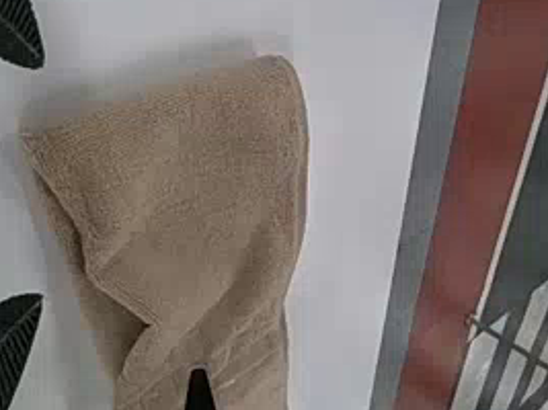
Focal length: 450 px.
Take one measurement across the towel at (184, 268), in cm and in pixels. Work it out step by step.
Physical size ≈ 17.3 cm
Endpoints: (81, 302), (302, 230)
Apparent size = √((302 − 81)² + (302 − 230)²) = 232 px
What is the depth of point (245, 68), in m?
0.278
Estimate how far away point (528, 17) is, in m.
2.084
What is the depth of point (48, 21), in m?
0.228
